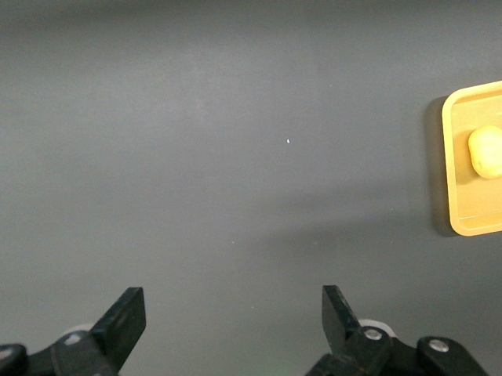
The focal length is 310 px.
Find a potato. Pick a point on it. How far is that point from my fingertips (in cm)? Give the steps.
Where the fingertips would meet: pixel (234, 306), depth ≈ 16.4 cm
Potato: pixel (486, 153), depth ≈ 51.4 cm
Forward = object depth − fingertip depth = 51.4 − 16.4 = 35.0 cm
Right of the fingertips ≈ 40.8 cm
Down from the fingertips ≈ -12.8 cm
Distance = √(forward² + right² + down²) = √(35.0² + 40.8² + (-12.8)²) = 55.3 cm
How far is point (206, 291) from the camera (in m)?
0.61
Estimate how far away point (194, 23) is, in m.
0.52
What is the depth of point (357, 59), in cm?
52.7
